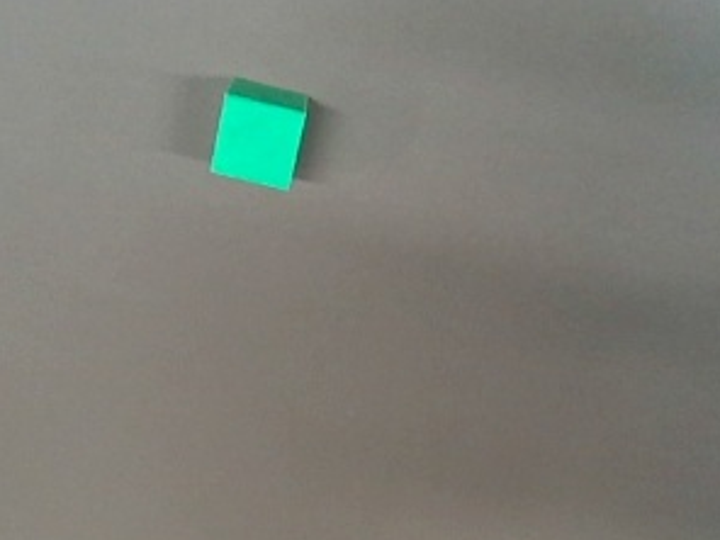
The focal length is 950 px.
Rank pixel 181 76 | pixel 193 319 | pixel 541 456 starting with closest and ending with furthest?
pixel 181 76
pixel 193 319
pixel 541 456

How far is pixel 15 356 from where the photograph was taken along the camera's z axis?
1.579 ft

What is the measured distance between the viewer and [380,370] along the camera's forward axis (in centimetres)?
48.7

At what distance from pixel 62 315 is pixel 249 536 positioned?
16.4 cm

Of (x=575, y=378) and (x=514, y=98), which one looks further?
(x=575, y=378)

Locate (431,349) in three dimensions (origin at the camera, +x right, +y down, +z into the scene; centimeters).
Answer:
(3.7, 4.1, 48.3)

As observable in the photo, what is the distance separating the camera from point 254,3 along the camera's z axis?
0.420m

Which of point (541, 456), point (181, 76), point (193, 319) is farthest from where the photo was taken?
point (541, 456)

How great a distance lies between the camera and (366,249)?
462 millimetres

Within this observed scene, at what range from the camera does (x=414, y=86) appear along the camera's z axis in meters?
0.434

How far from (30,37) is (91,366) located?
0.533ft

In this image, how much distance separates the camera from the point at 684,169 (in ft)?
1.473

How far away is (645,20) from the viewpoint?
0.424 meters

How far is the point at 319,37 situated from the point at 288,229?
0.295 feet

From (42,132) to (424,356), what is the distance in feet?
0.698

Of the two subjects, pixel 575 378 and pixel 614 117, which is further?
pixel 575 378

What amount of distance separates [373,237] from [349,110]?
0.061 m

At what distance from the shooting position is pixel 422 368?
0.487 metres

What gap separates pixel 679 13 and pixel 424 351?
195 millimetres

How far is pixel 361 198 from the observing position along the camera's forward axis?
453 mm

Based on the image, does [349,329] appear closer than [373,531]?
Yes

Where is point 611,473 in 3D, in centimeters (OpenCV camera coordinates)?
(13.9, 11.2, 51.2)

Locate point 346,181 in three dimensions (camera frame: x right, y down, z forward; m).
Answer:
(-0.006, -0.040, 0.450)
